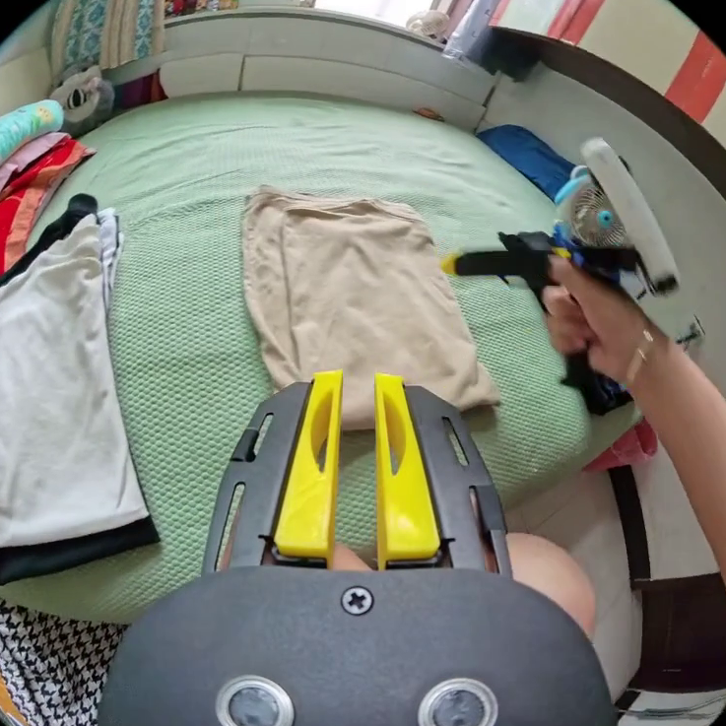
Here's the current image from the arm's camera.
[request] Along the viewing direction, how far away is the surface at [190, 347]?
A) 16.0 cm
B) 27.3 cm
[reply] B) 27.3 cm
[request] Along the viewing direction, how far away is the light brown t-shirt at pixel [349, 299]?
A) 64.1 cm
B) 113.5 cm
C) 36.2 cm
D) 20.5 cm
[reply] C) 36.2 cm
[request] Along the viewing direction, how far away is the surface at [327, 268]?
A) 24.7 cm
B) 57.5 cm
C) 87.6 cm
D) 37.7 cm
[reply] D) 37.7 cm
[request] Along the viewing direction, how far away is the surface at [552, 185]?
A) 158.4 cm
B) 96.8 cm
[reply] B) 96.8 cm
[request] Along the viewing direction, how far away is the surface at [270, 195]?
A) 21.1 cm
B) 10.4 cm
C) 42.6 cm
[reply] C) 42.6 cm
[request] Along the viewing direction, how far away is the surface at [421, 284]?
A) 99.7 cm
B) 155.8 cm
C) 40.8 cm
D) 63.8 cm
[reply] C) 40.8 cm
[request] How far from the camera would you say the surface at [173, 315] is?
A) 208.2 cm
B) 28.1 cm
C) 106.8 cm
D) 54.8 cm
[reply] B) 28.1 cm
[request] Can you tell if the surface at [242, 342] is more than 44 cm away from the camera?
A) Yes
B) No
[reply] B) No
